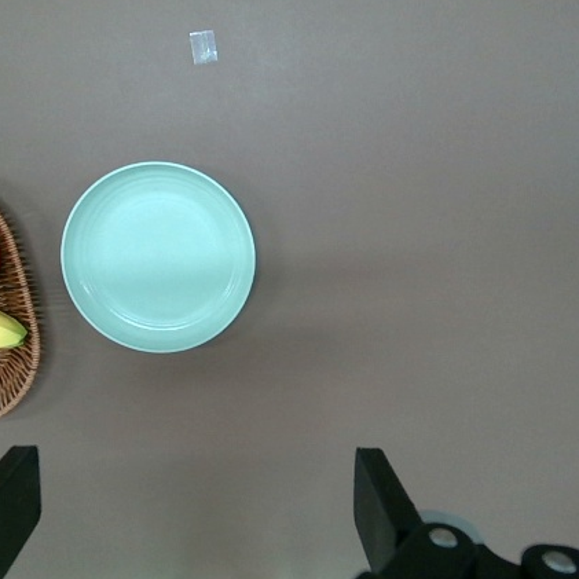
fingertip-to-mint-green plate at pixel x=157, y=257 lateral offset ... Left: 7.0 centimetres.
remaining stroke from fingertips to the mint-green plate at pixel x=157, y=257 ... 40.3 centimetres.
